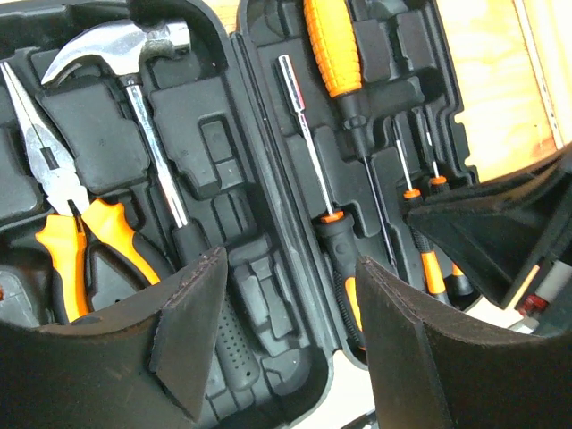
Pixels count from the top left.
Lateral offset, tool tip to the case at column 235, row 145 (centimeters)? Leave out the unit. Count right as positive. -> -3.2
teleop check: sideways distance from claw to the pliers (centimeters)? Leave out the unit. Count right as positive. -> -11.3
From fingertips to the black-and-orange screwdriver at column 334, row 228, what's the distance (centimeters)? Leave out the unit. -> 7.3
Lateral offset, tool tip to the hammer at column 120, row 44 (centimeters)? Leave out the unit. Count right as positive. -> -8.6
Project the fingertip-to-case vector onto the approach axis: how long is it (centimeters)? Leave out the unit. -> 7.5
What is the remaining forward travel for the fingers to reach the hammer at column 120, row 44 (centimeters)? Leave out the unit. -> 9.1
